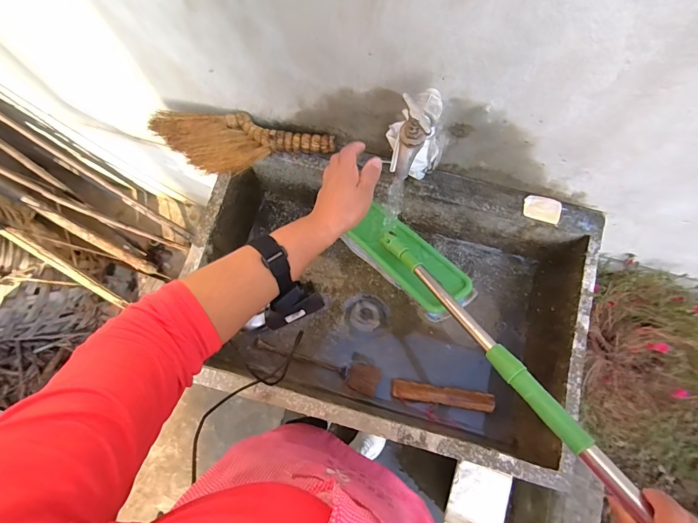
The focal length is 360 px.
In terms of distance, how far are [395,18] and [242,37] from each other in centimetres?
23.7

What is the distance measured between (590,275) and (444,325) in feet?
1.02

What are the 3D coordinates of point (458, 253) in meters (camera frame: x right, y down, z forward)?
(0.266, -0.019, 0.888)

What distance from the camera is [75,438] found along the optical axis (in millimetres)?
208

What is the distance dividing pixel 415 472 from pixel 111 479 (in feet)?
4.22

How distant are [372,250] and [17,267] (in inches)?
43.12

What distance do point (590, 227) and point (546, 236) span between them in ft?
0.26

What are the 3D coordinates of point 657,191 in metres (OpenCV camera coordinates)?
(0.497, -0.113, 0.588)

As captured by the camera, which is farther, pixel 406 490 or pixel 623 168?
pixel 406 490

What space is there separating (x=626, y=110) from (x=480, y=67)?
0.19 meters

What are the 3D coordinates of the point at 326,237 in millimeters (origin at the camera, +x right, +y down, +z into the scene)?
(-27, -29, 434)

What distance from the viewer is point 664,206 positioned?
0.62 m

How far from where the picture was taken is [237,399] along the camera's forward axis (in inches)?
53.53

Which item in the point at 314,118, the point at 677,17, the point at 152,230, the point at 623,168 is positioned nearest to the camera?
the point at 677,17

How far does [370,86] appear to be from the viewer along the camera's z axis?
0.56 m

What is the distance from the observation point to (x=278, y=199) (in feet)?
3.08

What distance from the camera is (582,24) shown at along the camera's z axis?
0.38 m

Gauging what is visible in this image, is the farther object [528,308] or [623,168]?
[528,308]

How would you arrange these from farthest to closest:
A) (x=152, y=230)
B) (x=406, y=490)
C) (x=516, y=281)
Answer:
(x=152, y=230)
(x=516, y=281)
(x=406, y=490)

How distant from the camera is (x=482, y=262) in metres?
0.88

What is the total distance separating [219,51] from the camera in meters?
0.58

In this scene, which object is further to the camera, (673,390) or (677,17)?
(673,390)

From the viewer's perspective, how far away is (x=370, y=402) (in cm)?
81.7
